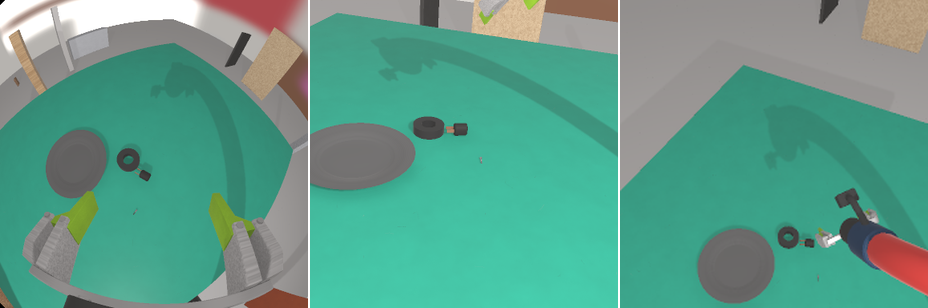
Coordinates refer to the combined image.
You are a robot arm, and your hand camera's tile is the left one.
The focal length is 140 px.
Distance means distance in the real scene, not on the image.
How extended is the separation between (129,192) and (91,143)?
19.7cm

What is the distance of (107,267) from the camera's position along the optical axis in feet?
0.907

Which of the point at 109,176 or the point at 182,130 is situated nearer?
the point at 109,176

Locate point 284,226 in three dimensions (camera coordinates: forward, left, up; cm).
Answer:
(101.0, -167.4, -95.7)

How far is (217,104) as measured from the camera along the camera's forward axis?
53.2 centimetres

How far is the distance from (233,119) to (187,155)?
293mm

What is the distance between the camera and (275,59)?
115.7 centimetres

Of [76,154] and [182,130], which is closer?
[76,154]

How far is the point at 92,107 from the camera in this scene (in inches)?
18.69

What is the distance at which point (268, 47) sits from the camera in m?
1.125

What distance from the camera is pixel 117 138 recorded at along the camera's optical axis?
430 millimetres

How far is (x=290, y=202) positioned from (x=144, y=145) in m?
2.181

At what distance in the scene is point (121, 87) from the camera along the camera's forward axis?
52.3cm

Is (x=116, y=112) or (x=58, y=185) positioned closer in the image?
(x=58, y=185)

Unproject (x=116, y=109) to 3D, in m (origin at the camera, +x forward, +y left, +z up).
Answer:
(0.476, 0.139, 0.164)

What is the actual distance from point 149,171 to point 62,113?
42.6cm

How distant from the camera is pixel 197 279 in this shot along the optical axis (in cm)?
27.2
